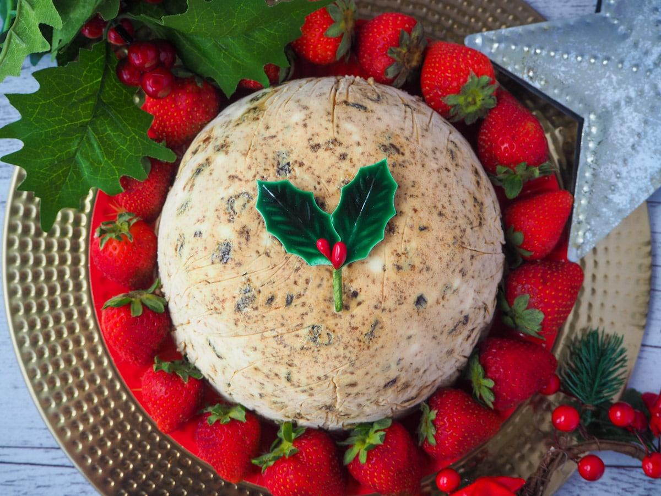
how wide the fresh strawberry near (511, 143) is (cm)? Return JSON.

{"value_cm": 3.5}

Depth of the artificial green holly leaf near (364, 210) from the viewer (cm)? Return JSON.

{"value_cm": 33.3}

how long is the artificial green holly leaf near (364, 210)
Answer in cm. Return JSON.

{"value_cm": 4.7}

